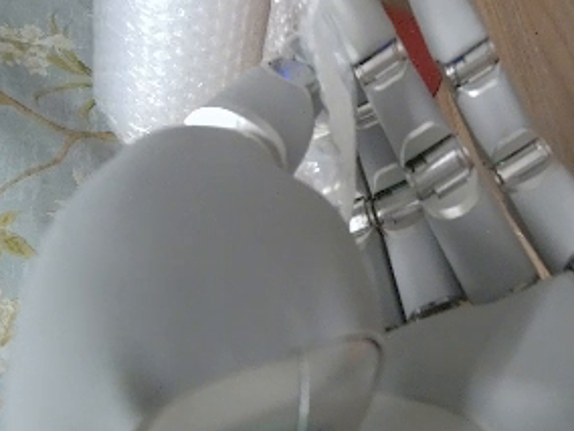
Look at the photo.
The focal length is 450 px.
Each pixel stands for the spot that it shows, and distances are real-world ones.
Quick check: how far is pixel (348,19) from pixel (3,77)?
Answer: 581 millimetres
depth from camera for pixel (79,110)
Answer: 601 millimetres
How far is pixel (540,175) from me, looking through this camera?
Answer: 95 millimetres
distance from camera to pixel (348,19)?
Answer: 113 millimetres
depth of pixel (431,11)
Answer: 114 millimetres
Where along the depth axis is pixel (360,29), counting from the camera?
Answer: 112 millimetres
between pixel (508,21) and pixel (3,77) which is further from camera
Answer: pixel (3,77)
